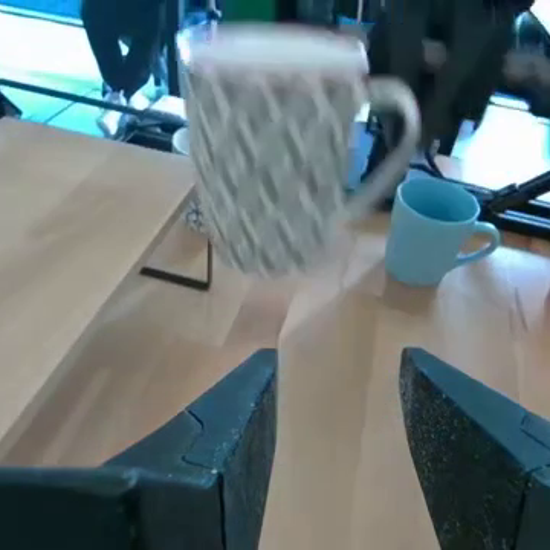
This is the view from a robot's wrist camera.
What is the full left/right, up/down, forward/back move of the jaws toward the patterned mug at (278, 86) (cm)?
left: 1.6, then up: 6.1, then forward: 11.3
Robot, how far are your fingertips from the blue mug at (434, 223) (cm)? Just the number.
41.9
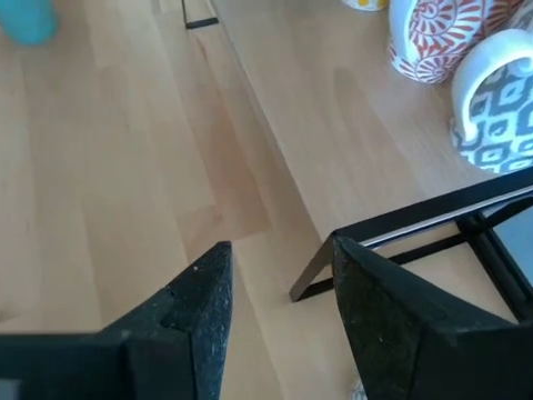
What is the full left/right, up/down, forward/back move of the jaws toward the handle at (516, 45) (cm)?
right: 12.2, then up: 6.5, then forward: 9.6
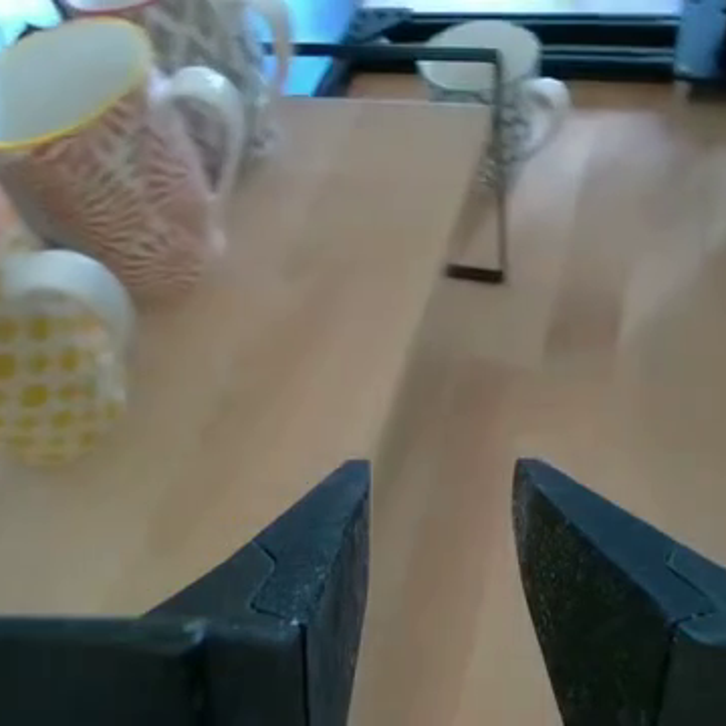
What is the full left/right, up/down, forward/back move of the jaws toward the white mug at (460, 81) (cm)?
right: 4.5, then up: 8.9, then forward: 39.5
